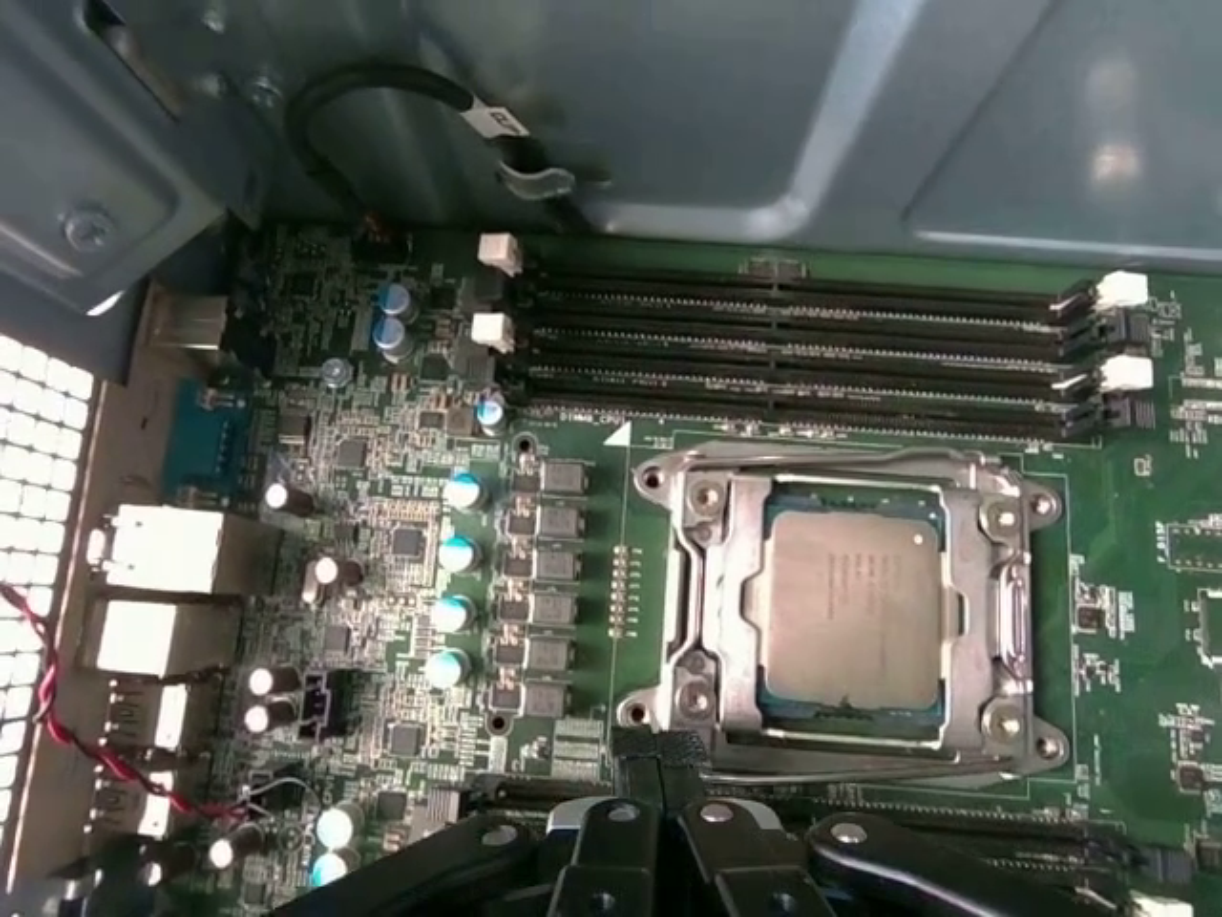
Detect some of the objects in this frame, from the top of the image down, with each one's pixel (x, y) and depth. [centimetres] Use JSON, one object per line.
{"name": "black cable", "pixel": [522, 153], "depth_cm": 17.1}
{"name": "blue-topped capacitor", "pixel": [396, 300], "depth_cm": 18.7}
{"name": "black memory slot", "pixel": [1058, 310], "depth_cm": 18.6}
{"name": "blue-topped capacitor", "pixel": [390, 337], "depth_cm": 18.5}
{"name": "black memory slot", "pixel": [934, 339], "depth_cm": 18.8}
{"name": "black memory slot", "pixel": [835, 369], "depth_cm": 18.7}
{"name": "black memory slot", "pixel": [592, 396], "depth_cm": 18.6}
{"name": "black memory slot", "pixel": [913, 402], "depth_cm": 18.5}
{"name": "blue-topped capacitor", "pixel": [491, 409], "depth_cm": 18.1}
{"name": "blue-topped capacitor", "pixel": [464, 491], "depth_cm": 17.8}
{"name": "green motherboard", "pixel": [401, 516], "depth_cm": 18.5}
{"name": "blue-topped capacitor", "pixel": [459, 553], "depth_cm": 17.6}
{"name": "blue-topped capacitor", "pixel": [449, 614], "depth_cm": 17.3}
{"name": "blue-topped capacitor", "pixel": [445, 669], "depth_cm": 17.1}
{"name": "blue-topped capacitor", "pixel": [338, 826], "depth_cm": 16.5}
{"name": "blue-topped capacitor", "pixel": [331, 866], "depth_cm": 16.4}

